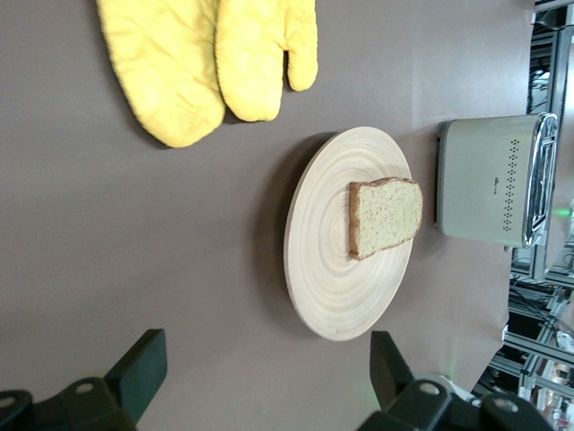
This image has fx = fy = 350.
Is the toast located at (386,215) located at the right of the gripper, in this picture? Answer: Yes
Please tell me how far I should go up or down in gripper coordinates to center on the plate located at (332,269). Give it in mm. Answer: down: 39
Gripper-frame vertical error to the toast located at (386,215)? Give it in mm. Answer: up: 35
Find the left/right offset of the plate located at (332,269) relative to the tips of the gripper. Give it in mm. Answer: right: 70
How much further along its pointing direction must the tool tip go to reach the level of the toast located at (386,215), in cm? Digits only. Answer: 36.8
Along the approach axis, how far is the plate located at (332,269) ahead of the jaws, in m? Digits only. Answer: 0.331
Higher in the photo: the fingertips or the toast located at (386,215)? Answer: The toast located at (386,215)
